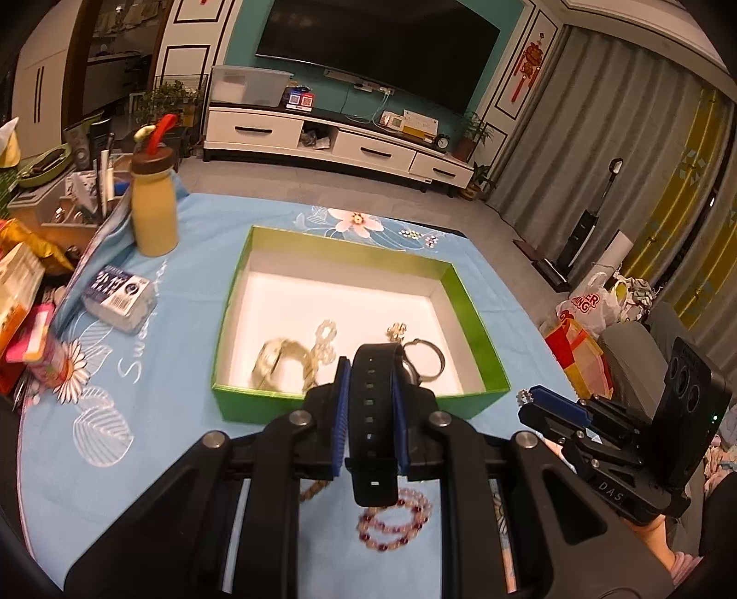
Q1. Estimate, in the real 3D scene, the distance from the yellow bottle near (155, 208) to the black watch near (372, 424). A rough figure will do. Don't use digits.
A1. thirty-six centimetres

Q2. Estimate, in the real 3D scene, the distance from the green box near (240, 401) to pixel (429, 264). A rough figure will do. Don't use digits.
A2. thirty centimetres

Q3. Estimate, in the real 3D scene, the distance from pixel (434, 501) to pixel (454, 377). A rough figure will do. Don't use digits.
A3. sixteen centimetres

Q4. Estimate, in the real 3D scene, the distance from pixel (496, 154) to pixel (505, 265). A rough figure will do. Don't use digits.
A4. one hundred thirty-eight centimetres

Q5. Estimate, in the real 3D scene, the distance from pixel (536, 121) to pixel (308, 201). A rough figure will do. Don't use digits.
A5. two hundred thirty-two centimetres

Q6. How far into the scene is pixel (536, 121), counting from the camera? A rough figure will do. Don't use digits.
A6. two hundred centimetres

Q7. What's the z-distance of the green box near (240, 401) from the camera? A rough figure will do. Don't use digits.
A7. eighteen centimetres

